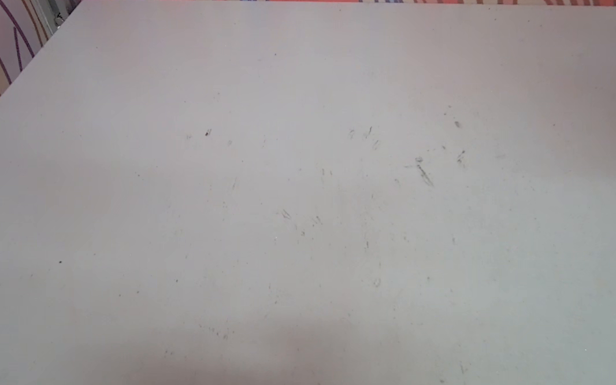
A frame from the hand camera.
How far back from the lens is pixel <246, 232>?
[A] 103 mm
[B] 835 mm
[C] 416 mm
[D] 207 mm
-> [D] 207 mm
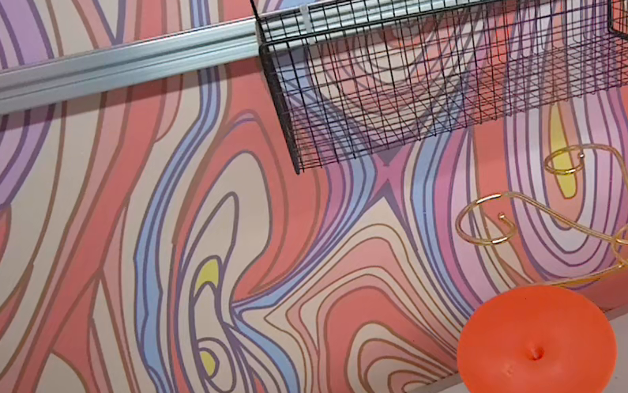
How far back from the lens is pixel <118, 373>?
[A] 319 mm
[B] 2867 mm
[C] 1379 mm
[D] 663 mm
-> [D] 663 mm
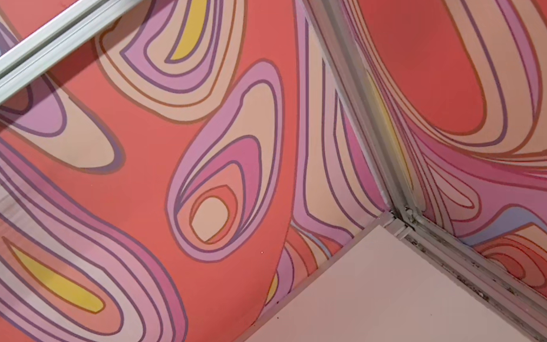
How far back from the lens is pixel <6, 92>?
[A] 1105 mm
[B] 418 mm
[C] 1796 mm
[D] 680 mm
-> [B] 418 mm
